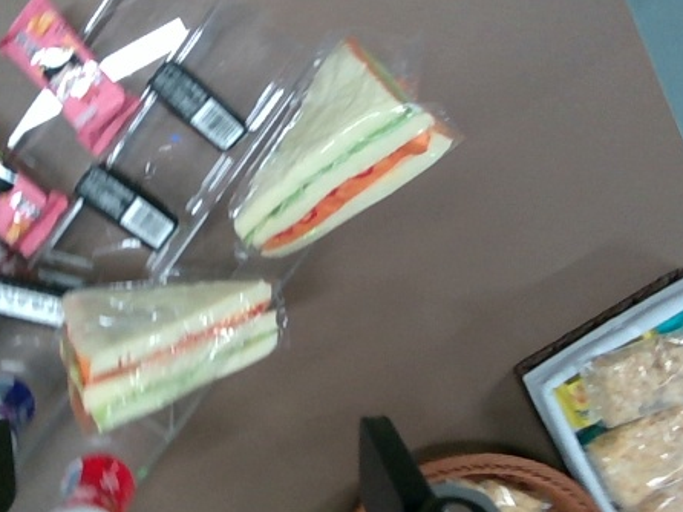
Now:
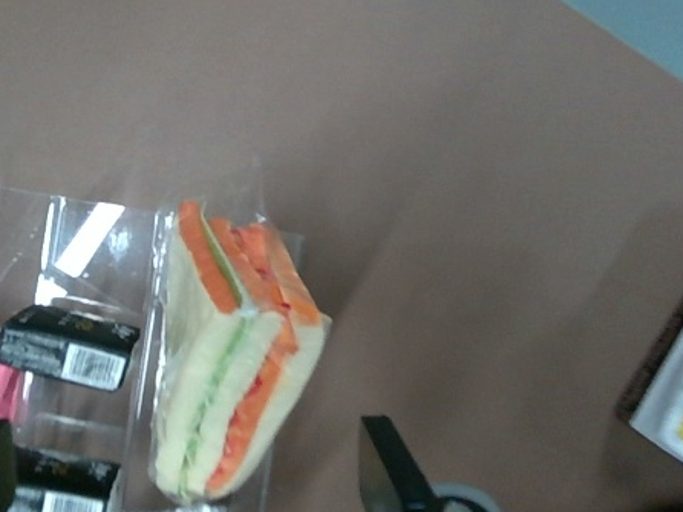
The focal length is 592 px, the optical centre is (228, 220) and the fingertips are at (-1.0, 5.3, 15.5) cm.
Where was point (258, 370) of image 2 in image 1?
[377, 161]
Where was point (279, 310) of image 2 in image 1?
[433, 116]
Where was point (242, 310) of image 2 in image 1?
[411, 104]
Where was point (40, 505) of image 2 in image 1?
[128, 205]
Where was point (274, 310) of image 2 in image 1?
[431, 115]
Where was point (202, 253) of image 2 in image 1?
[373, 68]
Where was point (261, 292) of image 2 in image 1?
[419, 104]
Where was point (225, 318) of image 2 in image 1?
[398, 104]
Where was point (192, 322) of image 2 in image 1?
[359, 104]
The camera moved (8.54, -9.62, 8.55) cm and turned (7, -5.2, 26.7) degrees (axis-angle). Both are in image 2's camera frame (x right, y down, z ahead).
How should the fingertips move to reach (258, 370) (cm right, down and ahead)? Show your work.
Match in image 1: (377, 161)
Lens distortion: small
With the camera's turn undone = (377, 161) rotated by (-7, 5.2, -26.7) degrees = (405, 157)
Shift in y = 157 - 370 = -213 px
Pixels from centre = 157 - 220 = -63 px
Depth = (focal length * move down - pixels from centre * move ahead) / shift = (592 * (-9.62) - (-63) * 8.55) / (-213) = (-5695.04 - (-538.65)) / (-213) = -5156.39 / (-213) = 24.2 cm
Right of the camera = (x - centre x) * depth / focal length = (258 - 228) * 24.2 / 592 = 1.2 cm
Down from the camera = (y - centre y) * depth / focal length = (370 - 220) * 24.2 / 592 = 6.1 cm
From the fingertips = (right, down, depth) - fingertips = (1.2, 6.1, 24.2) - (-1.0, 5.3, 15.5) = (2.2, 0.8, 8.7) cm
Would closing now pinch that exact spot? no
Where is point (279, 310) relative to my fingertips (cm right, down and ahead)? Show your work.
Match in image 1: (433, 116)
Lens distortion: small
With the camera's turn undone = (433, 116) rotated by (-7, 5.2, -26.7) degrees = (434, 91)
Shift in y = 91 - 310 = -219 px
Pixels from centre = 91 - 220 = -129 px
Depth = (focal length * move down - pixels from centre * move ahead) / shift = (592 * (-9.62) - (-129) * 8.55) / (-219) = (-5695.04 - (-1102.95)) / (-219) = -4592.09 / (-219) = 21.0 cm
Right of the camera = (x - centre x) * depth / focal length = (279 - 228) * 21.0 / 592 = 1.8 cm
Down from the camera = (y - centre y) * depth / focal length = (310 - 220) * 21.0 / 592 = 3.2 cm
From the fingertips = (right, down, depth) - fingertips = (1.8, 3.2, 21.0) - (-1.0, 5.3, 15.5) = (2.8, -2.1, 5.5) cm
Would closing now pinch that exact spot? no
